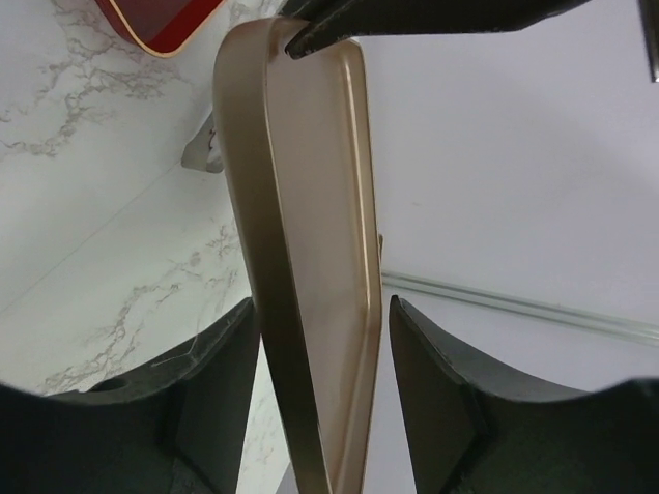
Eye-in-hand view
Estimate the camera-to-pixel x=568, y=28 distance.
About 0.501 m
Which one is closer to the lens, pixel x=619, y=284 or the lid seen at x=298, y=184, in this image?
The lid seen at x=298, y=184
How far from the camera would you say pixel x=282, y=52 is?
About 0.129 m
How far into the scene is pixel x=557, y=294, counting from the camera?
About 0.793 m
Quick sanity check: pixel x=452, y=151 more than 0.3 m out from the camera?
Yes
